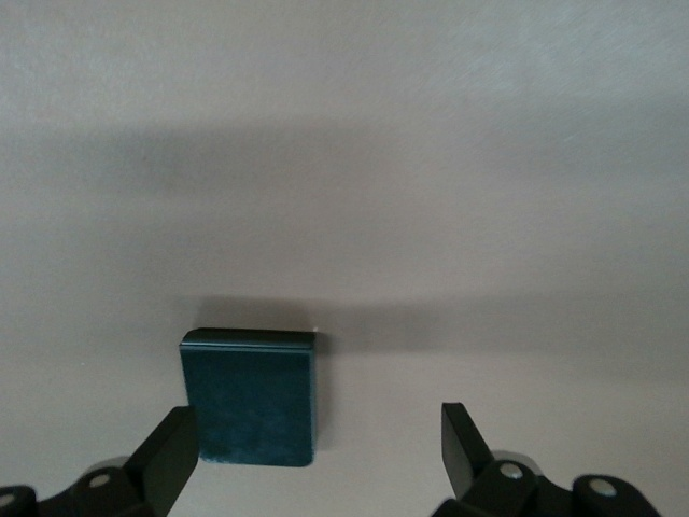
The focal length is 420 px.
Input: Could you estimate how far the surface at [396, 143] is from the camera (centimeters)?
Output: 19.2 cm from the camera.
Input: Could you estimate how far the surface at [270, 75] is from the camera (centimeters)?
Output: 18.5 cm from the camera.
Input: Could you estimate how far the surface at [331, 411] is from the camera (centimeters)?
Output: 24.6 cm from the camera.
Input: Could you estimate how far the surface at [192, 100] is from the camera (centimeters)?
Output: 19.1 cm from the camera.
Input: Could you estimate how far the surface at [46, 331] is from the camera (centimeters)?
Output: 23.7 cm from the camera.
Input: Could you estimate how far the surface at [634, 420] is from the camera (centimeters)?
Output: 23.7 cm from the camera.
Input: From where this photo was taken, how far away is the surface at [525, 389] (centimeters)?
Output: Its depth is about 23.4 cm.
